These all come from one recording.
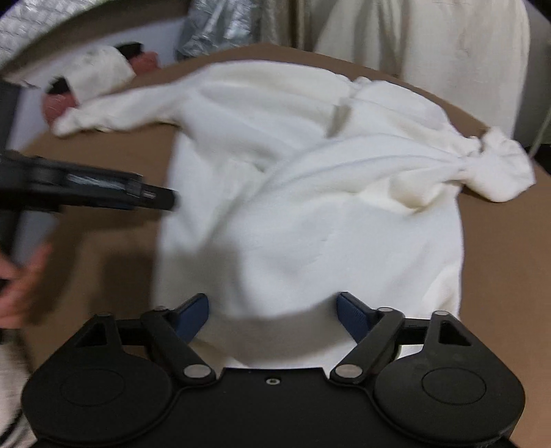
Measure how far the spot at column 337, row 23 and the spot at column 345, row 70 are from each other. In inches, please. distance from the spot at column 337, row 23 to the spot at column 345, row 70 is roughly 19.9 inches
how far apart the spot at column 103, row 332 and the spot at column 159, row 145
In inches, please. The estimated distance from the spot at column 159, row 145 to the spot at column 103, row 332 is 11.2 inches.
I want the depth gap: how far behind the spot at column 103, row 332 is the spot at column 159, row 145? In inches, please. The front-to-back separation from the spot at column 103, row 332 back to the spot at column 159, row 145 is 8.8 inches.
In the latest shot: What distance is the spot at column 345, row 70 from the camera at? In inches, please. Seen from the camera, the spot at column 345, row 70 lies at a depth of 19.9 inches.
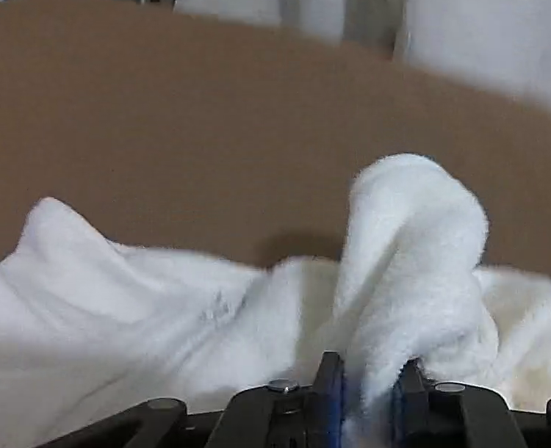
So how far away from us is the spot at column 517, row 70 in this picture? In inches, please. From the lens, the spot at column 517, row 70 is about 21.5 inches away.
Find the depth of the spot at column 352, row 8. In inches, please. In this image, the depth of the spot at column 352, row 8 is roughly 26.3 inches.
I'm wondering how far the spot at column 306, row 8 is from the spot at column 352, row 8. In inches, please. The segment joining the spot at column 352, row 8 and the spot at column 306, row 8 has a length of 2.7 inches.
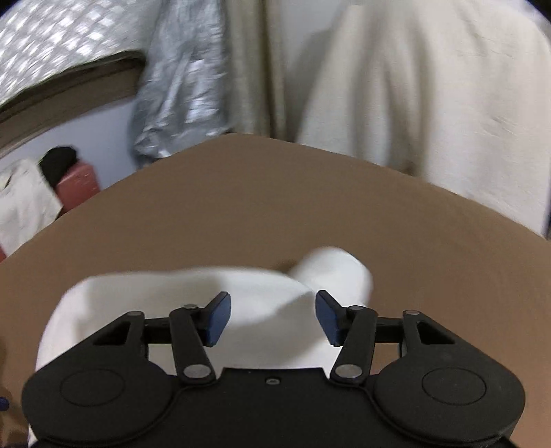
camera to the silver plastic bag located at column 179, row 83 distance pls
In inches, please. The distance from the camera to the silver plastic bag located at column 179, row 83 is 31.5 inches.
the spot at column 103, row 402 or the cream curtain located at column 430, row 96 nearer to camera Between the spot at column 103, row 402 and the cream curtain located at column 430, row 96, the one that comes first in depth is the spot at column 103, row 402.
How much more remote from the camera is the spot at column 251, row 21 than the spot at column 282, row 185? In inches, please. Seen from the camera, the spot at column 251, row 21 lies further off than the spot at column 282, row 185 by about 13.3 inches.
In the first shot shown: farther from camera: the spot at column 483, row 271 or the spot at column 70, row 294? Of the spot at column 483, row 271 and the spot at column 70, row 294, the one sitting further away is the spot at column 483, row 271.
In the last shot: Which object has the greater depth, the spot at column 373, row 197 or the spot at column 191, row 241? Comparing how far the spot at column 373, row 197 and the spot at column 191, row 241 are from the camera, the farther is the spot at column 373, row 197.
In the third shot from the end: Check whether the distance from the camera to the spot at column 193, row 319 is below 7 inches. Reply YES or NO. YES
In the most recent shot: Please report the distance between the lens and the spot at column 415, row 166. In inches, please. Seen from the camera, the spot at column 415, row 166 lies at a depth of 22.0 inches.
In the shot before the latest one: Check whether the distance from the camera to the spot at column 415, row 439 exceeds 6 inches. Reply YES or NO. NO
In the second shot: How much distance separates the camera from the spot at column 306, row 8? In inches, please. The depth of the spot at column 306, row 8 is 27.6 inches.
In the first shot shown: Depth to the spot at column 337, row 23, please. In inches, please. From the lens, the spot at column 337, row 23 is about 28.4 inches away.
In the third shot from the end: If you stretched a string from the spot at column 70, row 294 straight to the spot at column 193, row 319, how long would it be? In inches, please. A string stretched from the spot at column 70, row 294 to the spot at column 193, row 319 would measure 5.9 inches.
